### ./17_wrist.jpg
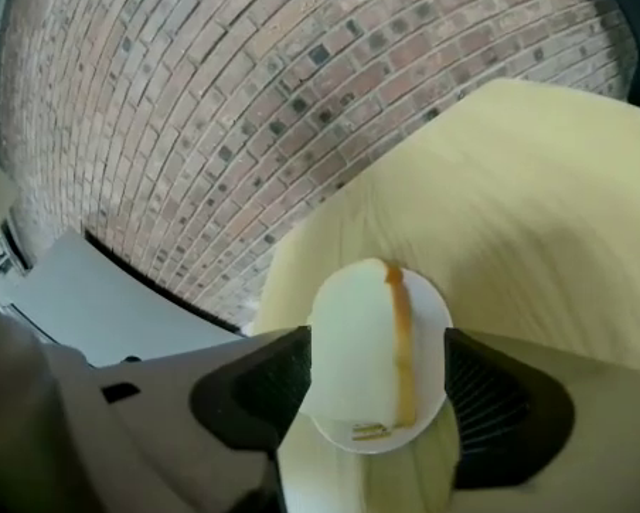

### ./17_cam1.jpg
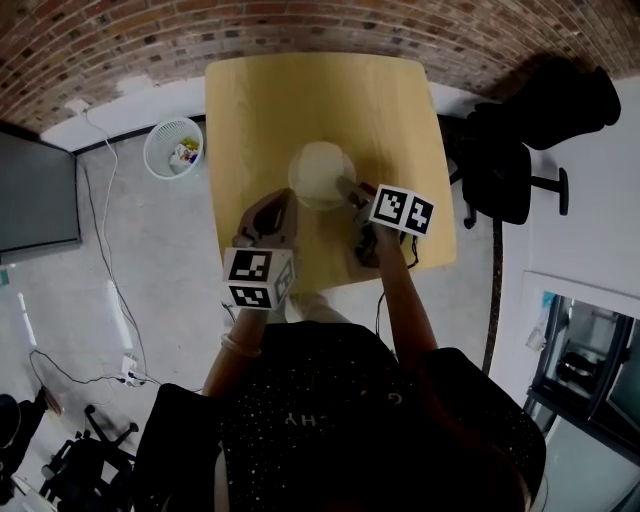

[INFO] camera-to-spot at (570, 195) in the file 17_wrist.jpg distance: 9.4 cm
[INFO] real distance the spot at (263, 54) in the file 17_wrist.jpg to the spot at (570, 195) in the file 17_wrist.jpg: 65.0 cm
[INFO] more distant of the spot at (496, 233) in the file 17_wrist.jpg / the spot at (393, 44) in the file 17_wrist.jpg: The spot at (393, 44) in the file 17_wrist.jpg
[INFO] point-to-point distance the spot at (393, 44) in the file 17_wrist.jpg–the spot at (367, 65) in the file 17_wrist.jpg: 8.3 cm
